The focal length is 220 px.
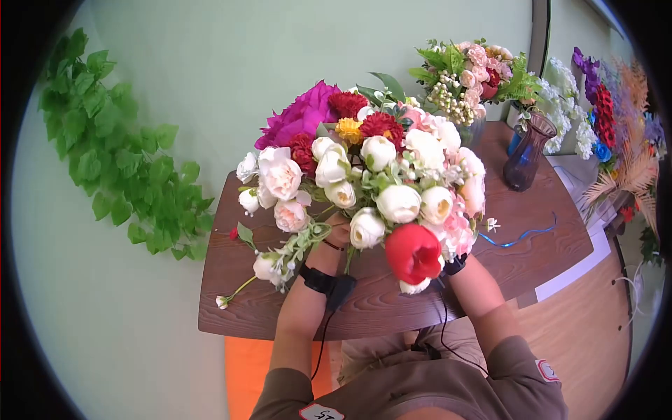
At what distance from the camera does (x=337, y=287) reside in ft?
1.221

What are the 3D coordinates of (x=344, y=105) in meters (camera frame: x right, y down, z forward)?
(0.001, -0.101, 0.194)

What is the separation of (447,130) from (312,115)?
134mm

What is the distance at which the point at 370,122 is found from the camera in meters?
0.167

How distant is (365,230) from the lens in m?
0.139

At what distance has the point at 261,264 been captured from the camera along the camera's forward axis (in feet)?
0.599

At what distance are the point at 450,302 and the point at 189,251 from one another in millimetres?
826

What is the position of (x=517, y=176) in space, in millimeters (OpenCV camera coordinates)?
(478, -90, 449)

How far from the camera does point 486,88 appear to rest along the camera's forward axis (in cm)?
30.7

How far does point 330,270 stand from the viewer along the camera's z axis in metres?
0.370

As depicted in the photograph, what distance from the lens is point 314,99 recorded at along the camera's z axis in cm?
20.5

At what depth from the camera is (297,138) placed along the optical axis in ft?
0.633

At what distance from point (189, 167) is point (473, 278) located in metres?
0.828

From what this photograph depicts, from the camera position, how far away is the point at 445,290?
1.110 ft

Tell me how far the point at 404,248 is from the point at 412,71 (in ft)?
1.193

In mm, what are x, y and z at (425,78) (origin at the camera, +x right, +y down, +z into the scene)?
(164, -263, 352)
